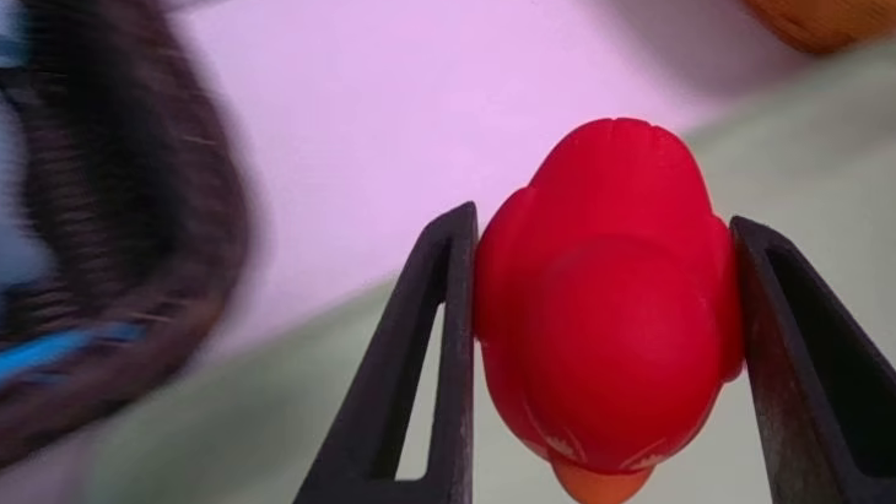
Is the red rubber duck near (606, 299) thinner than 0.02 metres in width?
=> no
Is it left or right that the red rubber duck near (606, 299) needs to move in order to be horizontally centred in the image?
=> left
